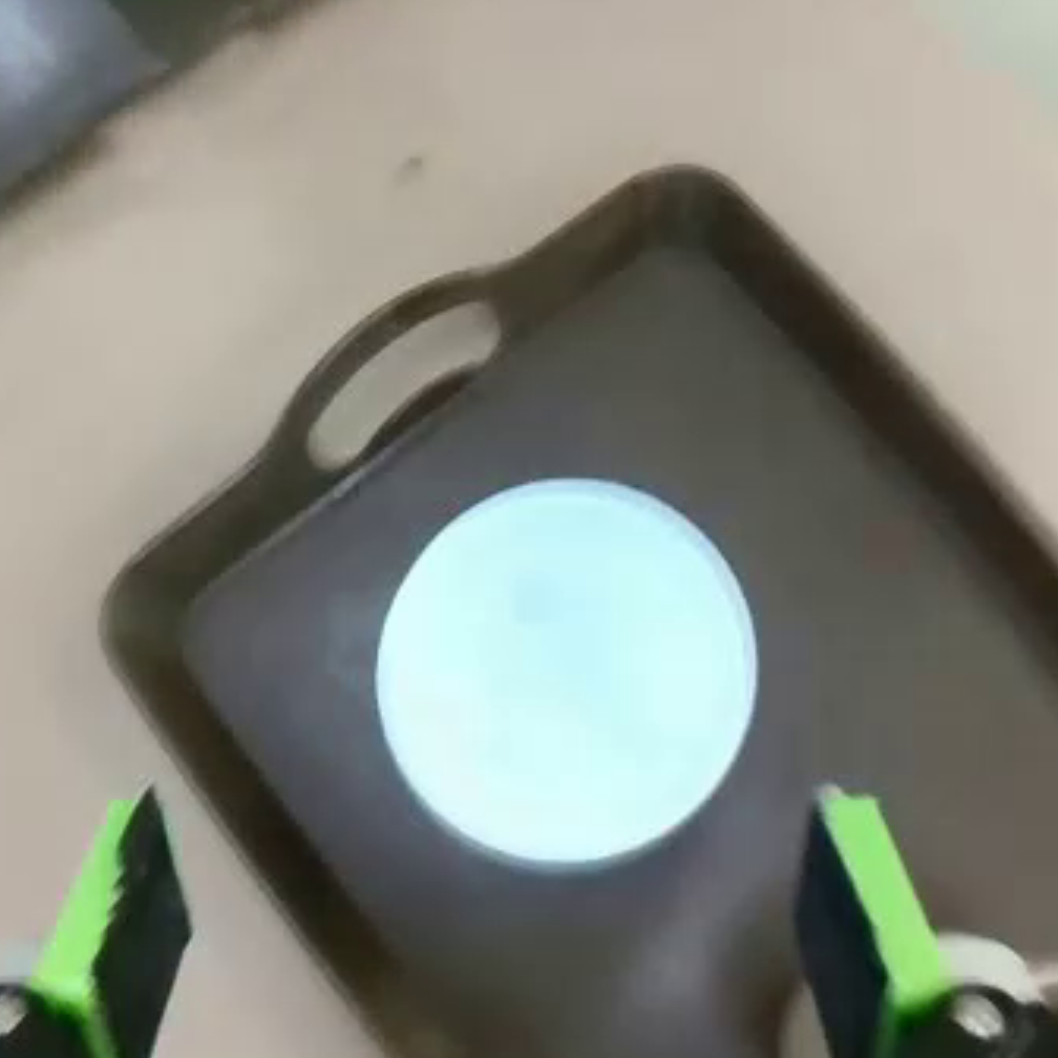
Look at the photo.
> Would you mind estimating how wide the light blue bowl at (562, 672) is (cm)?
11.6 centimetres
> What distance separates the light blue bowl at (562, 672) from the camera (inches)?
13.5 inches
